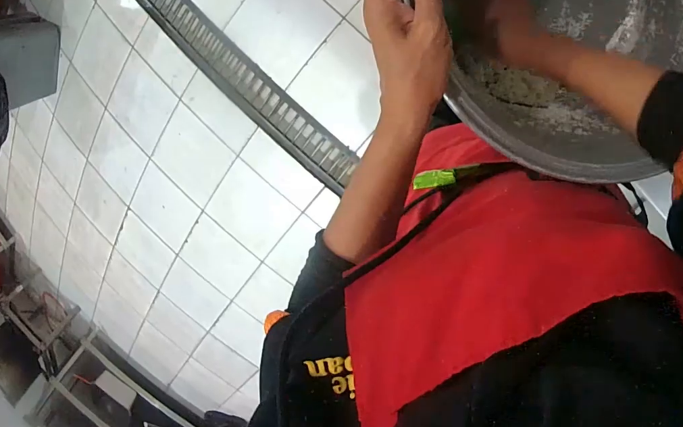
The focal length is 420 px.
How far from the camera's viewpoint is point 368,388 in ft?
0.668

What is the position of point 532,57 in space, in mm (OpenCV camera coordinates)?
(168, -140, 324)

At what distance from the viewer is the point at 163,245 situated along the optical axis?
1704 millimetres

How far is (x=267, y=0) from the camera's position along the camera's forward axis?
1.169 meters

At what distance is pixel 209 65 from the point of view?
4.508ft

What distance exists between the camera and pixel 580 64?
28.5 cm

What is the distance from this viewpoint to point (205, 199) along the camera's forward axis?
156.0cm

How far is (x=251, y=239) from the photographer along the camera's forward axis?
5.088ft

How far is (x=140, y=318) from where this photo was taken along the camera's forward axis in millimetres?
1978

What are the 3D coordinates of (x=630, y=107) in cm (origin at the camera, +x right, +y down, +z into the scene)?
(20.8, -7.3, 24.0)

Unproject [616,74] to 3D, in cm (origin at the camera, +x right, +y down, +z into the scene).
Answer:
(20.9, -10.4, 25.5)

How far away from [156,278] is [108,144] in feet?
2.066

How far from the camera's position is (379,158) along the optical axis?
0.300 meters
